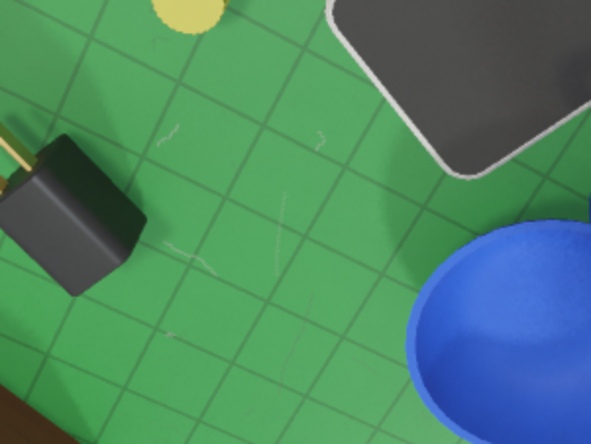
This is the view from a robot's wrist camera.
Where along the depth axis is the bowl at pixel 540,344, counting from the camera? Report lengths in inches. 15.5
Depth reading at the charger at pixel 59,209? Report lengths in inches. 14.1
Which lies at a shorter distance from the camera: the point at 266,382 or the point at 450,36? point at 450,36
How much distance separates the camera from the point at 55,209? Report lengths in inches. 14.1
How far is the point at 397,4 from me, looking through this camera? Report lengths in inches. 13.5
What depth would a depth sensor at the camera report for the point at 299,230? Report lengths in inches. 15.3
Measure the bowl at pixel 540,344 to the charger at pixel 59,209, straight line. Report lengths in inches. 6.3
